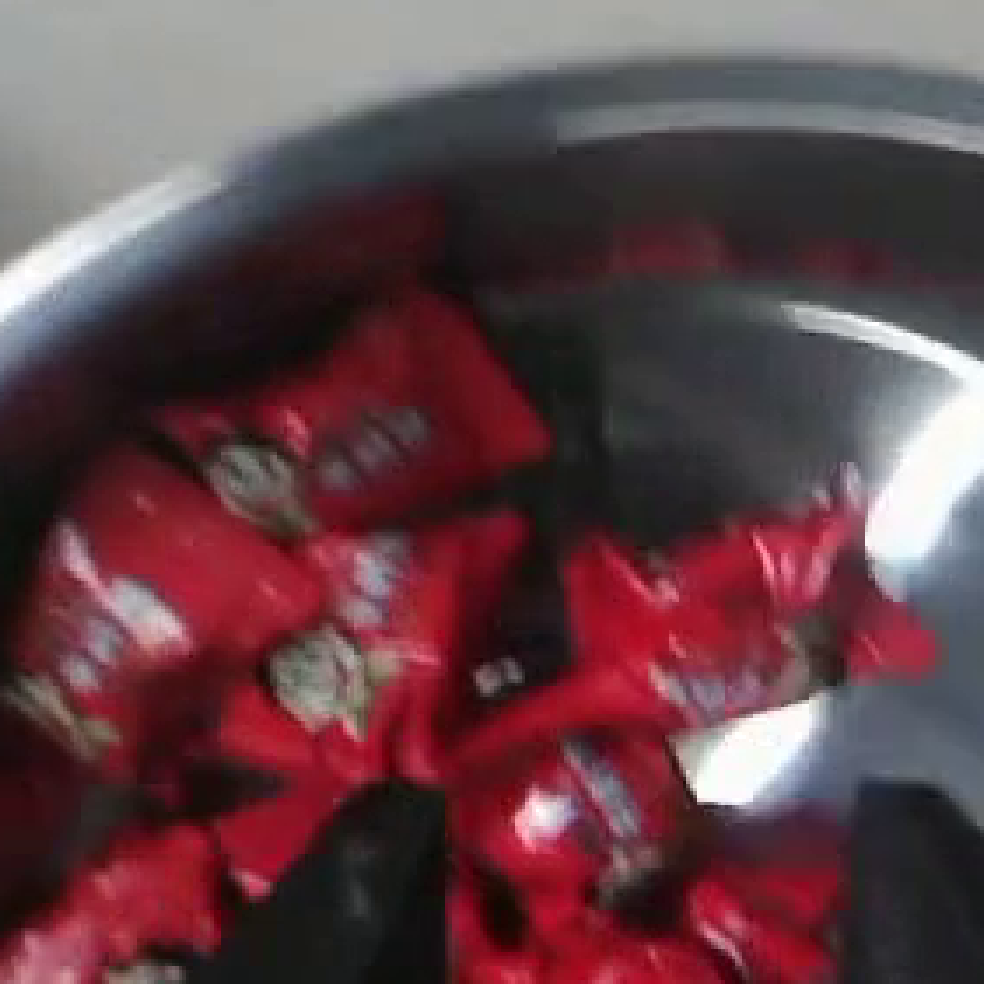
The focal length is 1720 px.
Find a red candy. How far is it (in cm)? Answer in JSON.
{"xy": [407, 414], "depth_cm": 19.2}
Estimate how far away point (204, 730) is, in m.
0.194
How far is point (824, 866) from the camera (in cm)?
20.9
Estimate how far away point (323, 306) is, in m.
0.190
